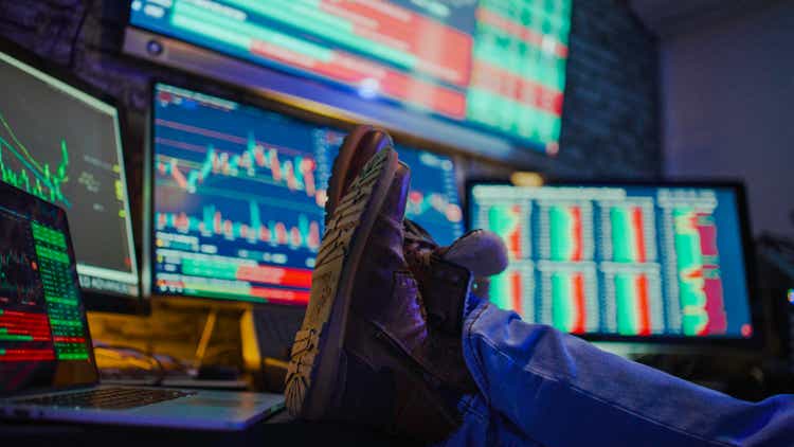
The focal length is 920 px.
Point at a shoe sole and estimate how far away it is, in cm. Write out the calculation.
Location: (336, 290)
Opposite edges: (298, 415), (378, 153)
Size in the image = sqrt((378 - 298)^2 + (415 - 153)^2) = 274 px
Physical size ≈ 29.1 cm
Distance from the camera = focal length * physical size / size in the image = 920 * 29.1 / 274 = 97.7 cm
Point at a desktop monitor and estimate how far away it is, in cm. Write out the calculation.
Location: (255, 197)
Opposite edges: (150, 197), (458, 200)
Size in the image = sqrt((458 - 150)^2 + (200 - 197)^2) = 308 px
Physical size ≈ 50.3 cm
Distance from the camera = focal length * physical size / size in the image = 920 * 50.3 / 308 = 150.2 cm
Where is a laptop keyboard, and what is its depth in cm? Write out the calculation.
Location: (107, 398)
Opposite edges: (16, 403), (192, 394)
Size in the image = sqrt((192 - 16)^2 + (403 - 394)^2) = 176 px
Physical size ≈ 17.9 cm
Distance from the camera = focal length * physical size / size in the image = 920 * 17.9 / 176 = 93.6 cm
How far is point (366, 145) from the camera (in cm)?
111.3
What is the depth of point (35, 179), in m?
1.204
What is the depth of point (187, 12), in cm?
159.4
